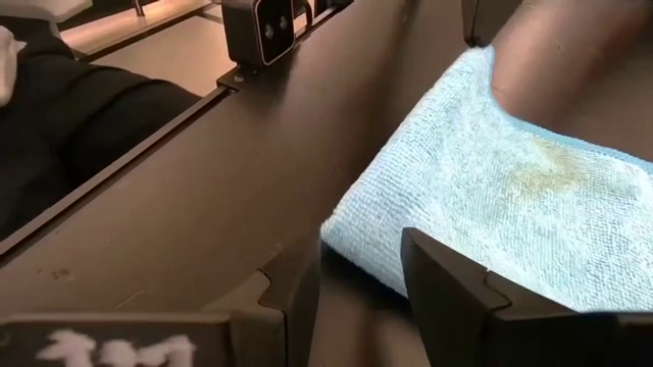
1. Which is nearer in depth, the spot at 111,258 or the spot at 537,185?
spot at 111,258
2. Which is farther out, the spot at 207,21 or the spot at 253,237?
spot at 207,21
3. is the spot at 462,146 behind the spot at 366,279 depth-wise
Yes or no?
yes
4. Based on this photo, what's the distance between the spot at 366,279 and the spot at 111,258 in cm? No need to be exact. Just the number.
11
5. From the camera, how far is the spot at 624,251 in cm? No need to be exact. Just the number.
15
